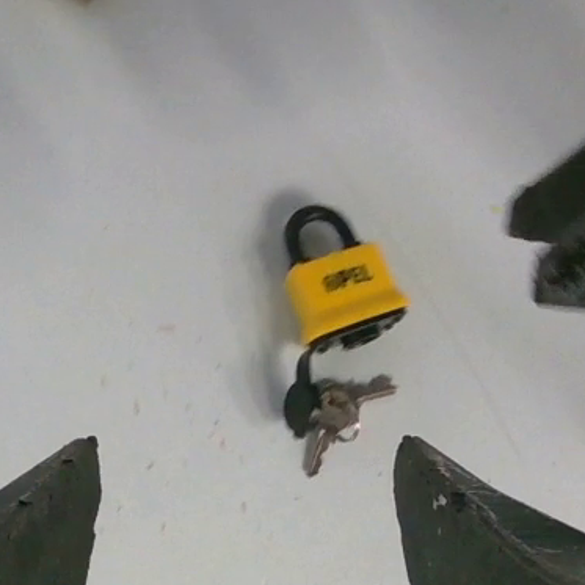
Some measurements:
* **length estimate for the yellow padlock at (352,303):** 6.9 cm.
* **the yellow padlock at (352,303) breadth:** 4.5 cm.
